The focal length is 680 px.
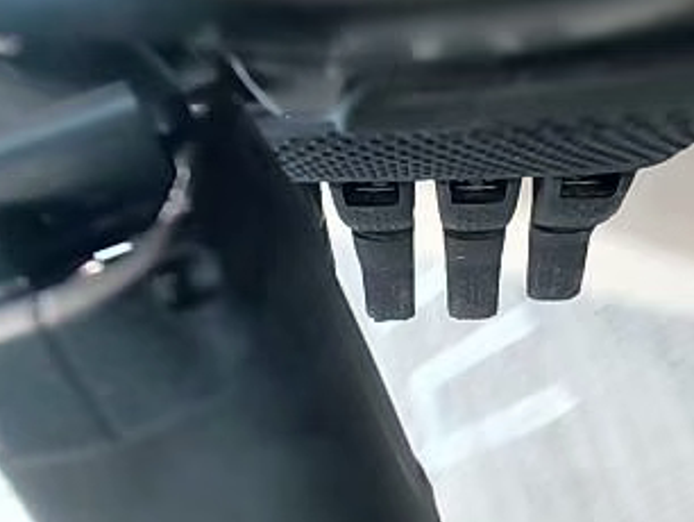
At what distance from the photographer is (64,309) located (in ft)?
0.157

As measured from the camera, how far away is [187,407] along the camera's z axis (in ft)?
0.164

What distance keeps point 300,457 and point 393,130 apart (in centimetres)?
3.0

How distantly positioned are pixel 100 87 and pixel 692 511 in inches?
29.41

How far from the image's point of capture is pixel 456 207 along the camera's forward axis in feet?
0.432

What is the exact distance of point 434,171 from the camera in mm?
92

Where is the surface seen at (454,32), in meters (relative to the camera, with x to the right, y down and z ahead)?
(0.008, -0.016, 0.050)

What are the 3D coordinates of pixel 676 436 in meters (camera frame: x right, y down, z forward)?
(0.344, 0.182, 0.675)

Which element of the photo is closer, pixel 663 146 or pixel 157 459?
pixel 157 459

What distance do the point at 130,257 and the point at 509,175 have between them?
6.4 centimetres

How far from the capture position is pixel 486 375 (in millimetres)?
911

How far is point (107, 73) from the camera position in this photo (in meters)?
0.055

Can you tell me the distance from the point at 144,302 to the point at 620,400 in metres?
0.775

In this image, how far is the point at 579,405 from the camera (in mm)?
782

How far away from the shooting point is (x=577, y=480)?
2.521 ft

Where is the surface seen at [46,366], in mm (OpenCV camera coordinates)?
(-20, 7, 49)

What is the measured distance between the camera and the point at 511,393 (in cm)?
87.1

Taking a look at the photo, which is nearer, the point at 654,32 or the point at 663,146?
the point at 654,32

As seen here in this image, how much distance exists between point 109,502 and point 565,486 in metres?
0.818
